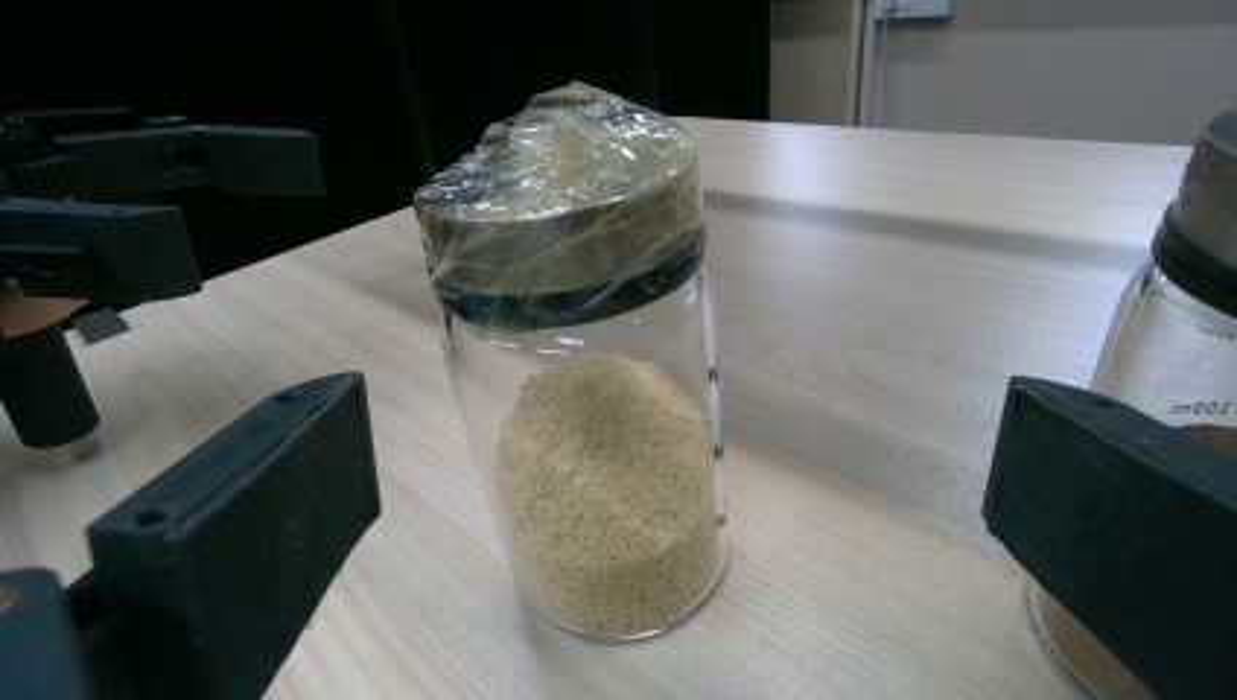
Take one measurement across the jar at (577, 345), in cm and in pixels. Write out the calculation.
Real size ≈ 12.2 cm
Edges: (544, 95), (616, 636)
Size in the image = sqrt((616 - 544)^2 + (636 - 95)^2) = 546 px
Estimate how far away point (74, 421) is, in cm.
23.6
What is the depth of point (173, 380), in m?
0.297
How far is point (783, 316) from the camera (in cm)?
28.2
